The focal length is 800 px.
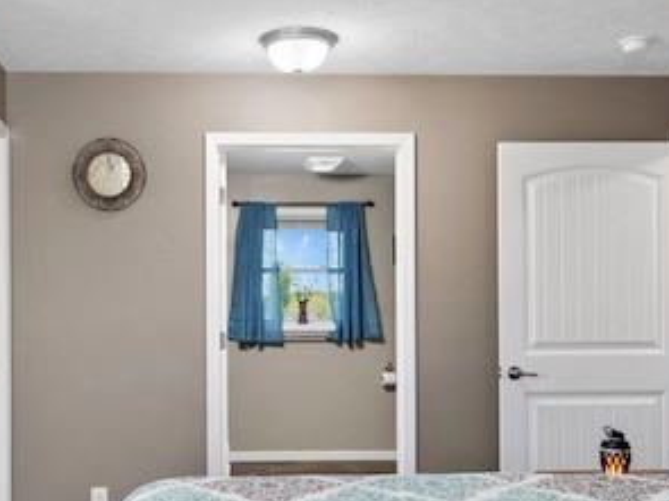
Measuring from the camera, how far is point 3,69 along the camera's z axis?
147 inches

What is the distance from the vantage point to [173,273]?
3.85m

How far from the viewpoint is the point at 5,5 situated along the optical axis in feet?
9.89

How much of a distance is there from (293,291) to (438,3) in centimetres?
378

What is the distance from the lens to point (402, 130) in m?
4.07

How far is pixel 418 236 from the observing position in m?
4.04

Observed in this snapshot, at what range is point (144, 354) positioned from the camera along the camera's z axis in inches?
149

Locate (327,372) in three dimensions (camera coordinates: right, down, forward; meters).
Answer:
(-0.07, 1.02, 6.57)

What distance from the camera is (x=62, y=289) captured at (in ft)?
12.3

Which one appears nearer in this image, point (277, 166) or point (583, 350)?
point (583, 350)

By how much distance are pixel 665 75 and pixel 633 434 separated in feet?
5.82

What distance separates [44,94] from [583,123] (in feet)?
8.77

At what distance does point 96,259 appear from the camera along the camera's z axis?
3799mm

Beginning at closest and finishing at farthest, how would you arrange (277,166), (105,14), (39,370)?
(105,14) < (39,370) < (277,166)

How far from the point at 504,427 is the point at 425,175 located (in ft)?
4.17

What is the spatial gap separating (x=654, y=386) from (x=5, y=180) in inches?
126

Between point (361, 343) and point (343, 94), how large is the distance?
300 cm

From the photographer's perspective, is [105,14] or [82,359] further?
[82,359]

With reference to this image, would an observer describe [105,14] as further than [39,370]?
No

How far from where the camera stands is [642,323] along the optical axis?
3936 millimetres

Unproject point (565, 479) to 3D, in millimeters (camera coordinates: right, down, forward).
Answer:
(646, 653, 2320)

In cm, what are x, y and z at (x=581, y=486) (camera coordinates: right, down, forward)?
(66, 64, 222)

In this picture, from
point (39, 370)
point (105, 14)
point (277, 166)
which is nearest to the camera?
point (105, 14)
